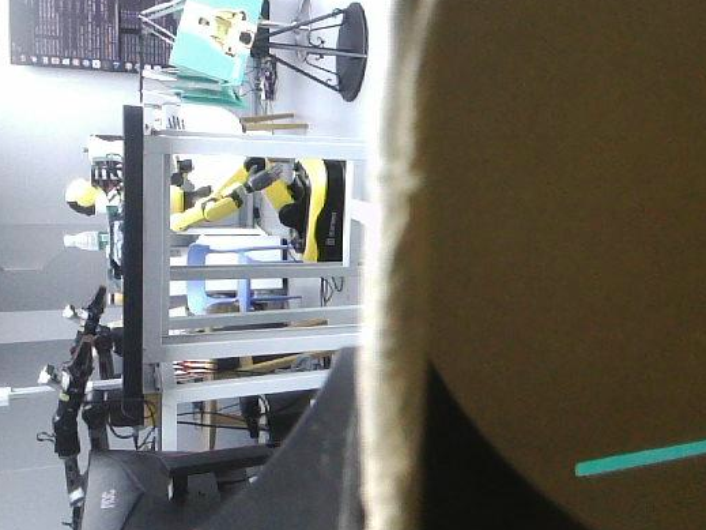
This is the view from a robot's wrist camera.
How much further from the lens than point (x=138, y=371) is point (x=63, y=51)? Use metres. 3.53
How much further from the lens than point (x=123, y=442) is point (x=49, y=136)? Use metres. 3.39
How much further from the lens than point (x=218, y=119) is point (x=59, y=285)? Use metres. 1.47
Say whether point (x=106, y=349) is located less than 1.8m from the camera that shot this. No
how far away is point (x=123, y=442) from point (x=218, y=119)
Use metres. 2.90
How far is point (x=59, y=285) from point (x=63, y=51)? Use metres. 2.09
